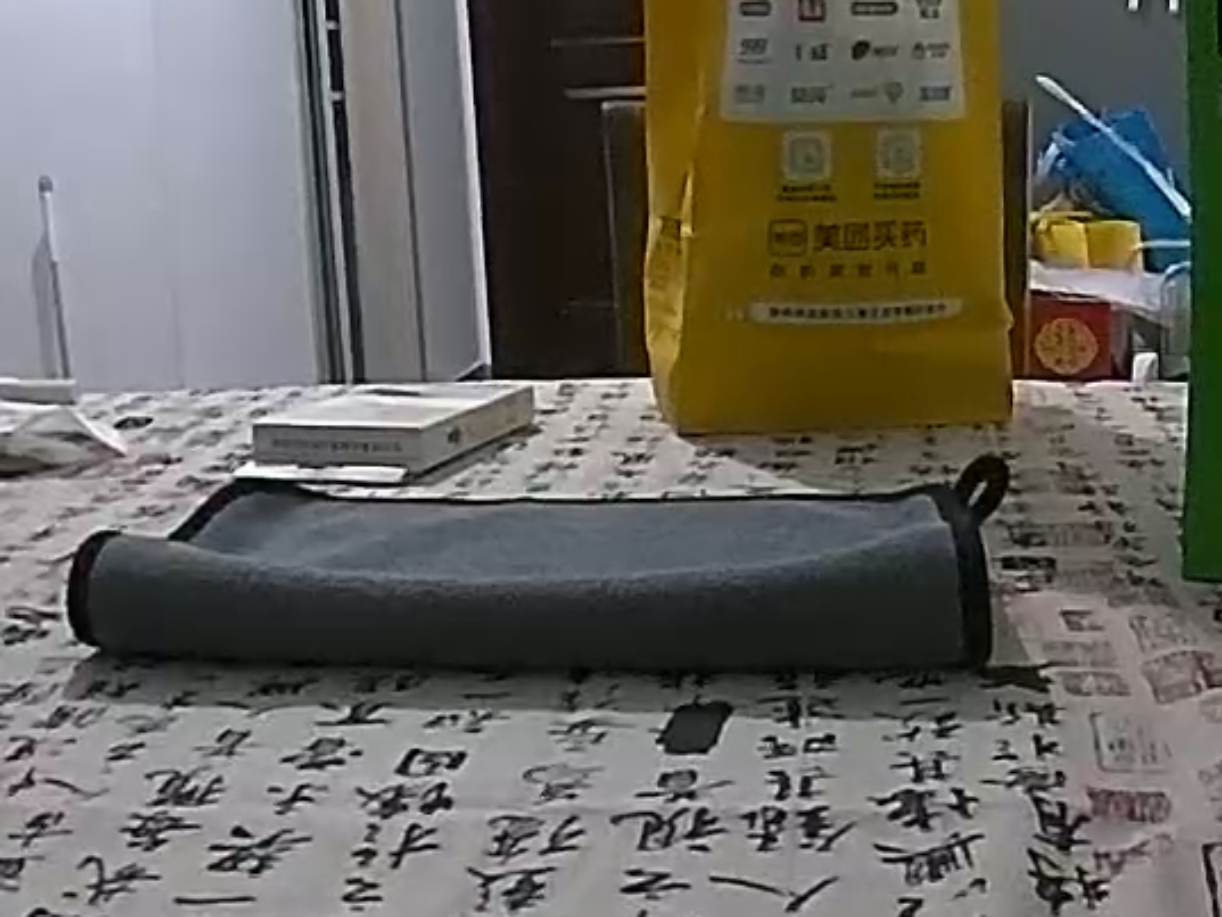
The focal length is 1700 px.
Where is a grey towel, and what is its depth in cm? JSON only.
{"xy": [529, 579], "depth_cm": 51.4}
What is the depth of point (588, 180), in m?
5.00
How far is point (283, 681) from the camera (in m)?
0.52
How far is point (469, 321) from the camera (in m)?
5.14
